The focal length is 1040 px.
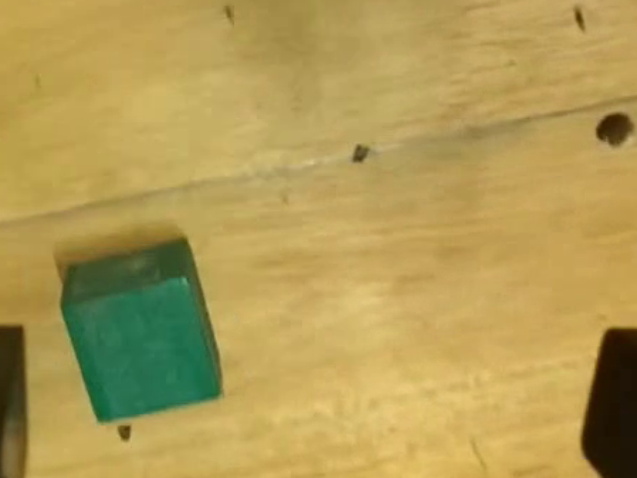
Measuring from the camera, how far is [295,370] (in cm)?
33.4

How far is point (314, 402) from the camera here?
338 millimetres

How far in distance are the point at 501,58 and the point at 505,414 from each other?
11.3 centimetres

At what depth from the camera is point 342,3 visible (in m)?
0.301

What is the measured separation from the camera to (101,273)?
0.999ft

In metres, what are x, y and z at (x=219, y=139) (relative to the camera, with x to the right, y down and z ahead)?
(-0.030, -0.029, 0.309)

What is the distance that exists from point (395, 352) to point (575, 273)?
2.29 inches

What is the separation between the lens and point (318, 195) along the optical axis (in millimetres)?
318

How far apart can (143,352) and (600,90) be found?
0.149m

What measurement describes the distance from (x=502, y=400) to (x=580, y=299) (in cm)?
4.0

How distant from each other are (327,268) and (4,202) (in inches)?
3.96

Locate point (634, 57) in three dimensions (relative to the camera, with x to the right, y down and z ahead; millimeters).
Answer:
(86, -50, 316)

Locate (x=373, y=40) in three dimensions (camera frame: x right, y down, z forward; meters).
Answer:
(0.014, -0.055, 0.305)

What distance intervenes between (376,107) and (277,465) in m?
0.121

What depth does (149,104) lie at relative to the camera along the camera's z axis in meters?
0.303

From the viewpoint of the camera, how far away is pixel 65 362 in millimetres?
325

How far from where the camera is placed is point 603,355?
16.9 centimetres

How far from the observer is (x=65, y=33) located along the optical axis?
0.293 meters
